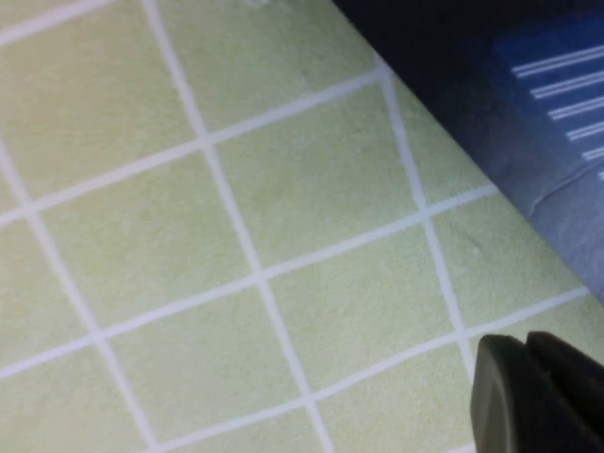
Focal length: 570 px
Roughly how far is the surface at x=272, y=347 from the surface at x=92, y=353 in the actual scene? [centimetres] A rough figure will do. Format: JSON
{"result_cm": 6}

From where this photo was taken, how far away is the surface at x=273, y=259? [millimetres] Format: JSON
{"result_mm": 183}

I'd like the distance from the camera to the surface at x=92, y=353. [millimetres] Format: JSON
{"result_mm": 189}

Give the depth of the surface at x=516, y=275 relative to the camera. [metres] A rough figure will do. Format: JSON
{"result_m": 0.18}

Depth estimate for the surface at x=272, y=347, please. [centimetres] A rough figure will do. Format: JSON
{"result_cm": 19}

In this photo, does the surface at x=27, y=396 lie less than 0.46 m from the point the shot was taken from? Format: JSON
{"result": true}

